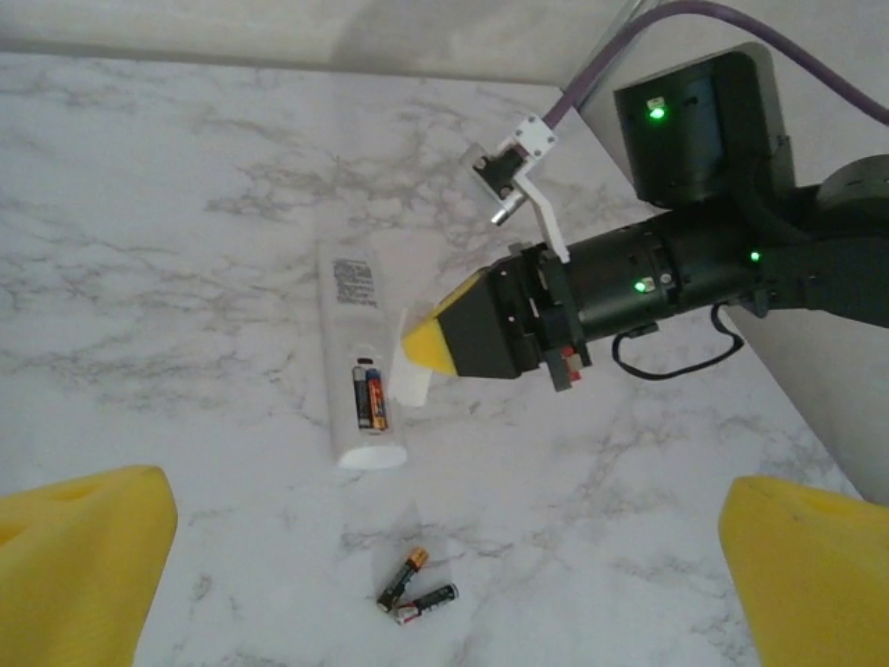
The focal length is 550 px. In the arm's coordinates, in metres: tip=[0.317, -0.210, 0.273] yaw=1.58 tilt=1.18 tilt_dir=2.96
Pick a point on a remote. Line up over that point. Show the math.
Remote: at (359, 299)
Spot straight below the gripper: (236, 641)
Gap right in the image ≈ 0.035 m
Gap up in the image ≈ 0.230 m
Image right, in the arm's axes = (cos(yaw), sin(yaw)) = (cos(1.58), sin(1.58)) = (-0.009, 1.000)
Image up, in the arm's axes = (-sin(yaw), cos(yaw)) = (-1.000, -0.009)
Move = gap right · image right + gap up · image up = 0.035 · (-0.009, 1.000) + 0.230 · (-1.000, -0.009) = (-0.230, 0.033) m
Goal = tip + move = (0.317, -0.210) + (-0.230, 0.033) = (0.087, -0.177) m
Length of the move = √((-0.230)² + 0.033²) = 0.232 m
Lined up to begin with (within 0.02 m)? 0.232 ≥ 0.02, so no
